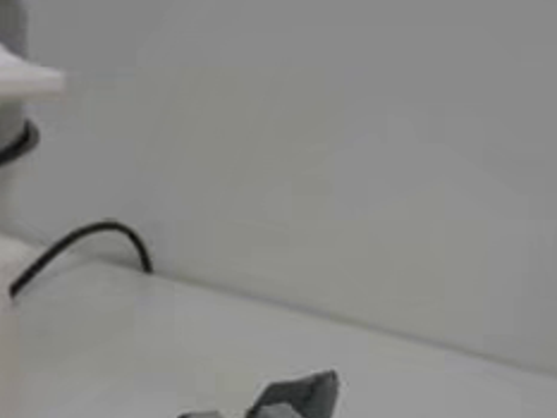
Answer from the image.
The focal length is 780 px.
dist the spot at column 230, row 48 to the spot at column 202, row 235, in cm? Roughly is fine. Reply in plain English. That's roughly 14 centimeters.
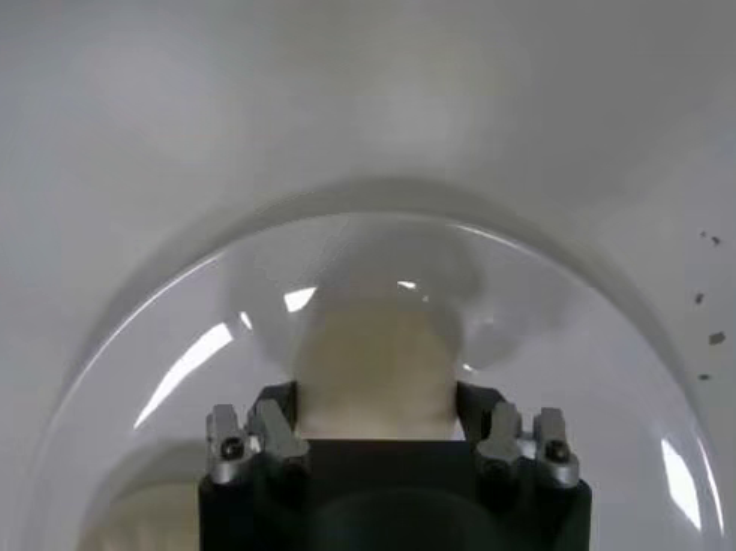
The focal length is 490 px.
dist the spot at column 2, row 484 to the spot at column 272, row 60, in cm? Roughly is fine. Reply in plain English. That's roughly 25 centimeters.
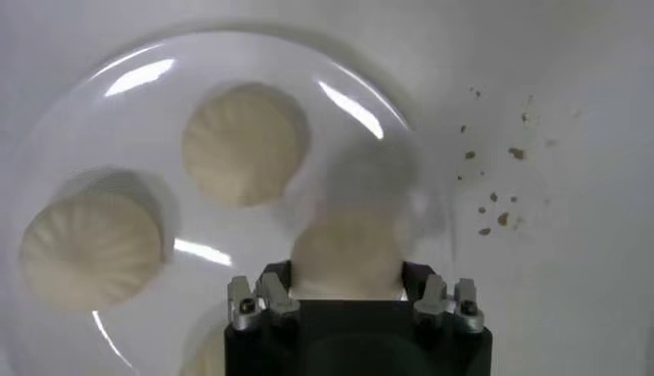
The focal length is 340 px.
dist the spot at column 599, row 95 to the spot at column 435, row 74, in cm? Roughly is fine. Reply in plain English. That's roughly 15 centimeters.
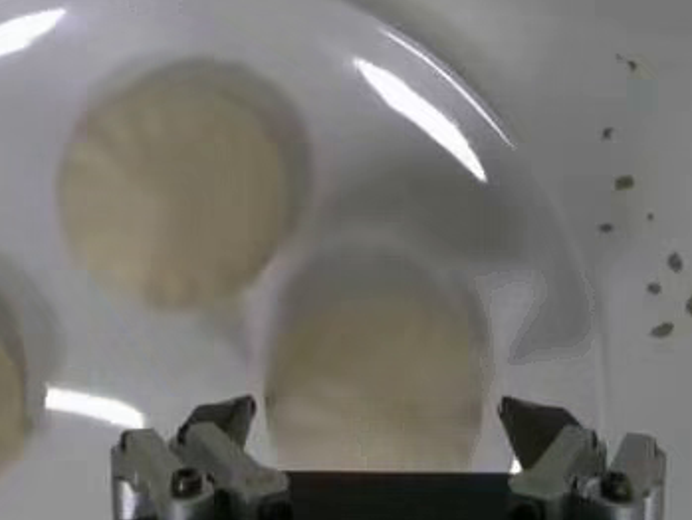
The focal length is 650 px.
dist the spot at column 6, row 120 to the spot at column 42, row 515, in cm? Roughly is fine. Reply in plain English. That's roughly 15 centimeters.
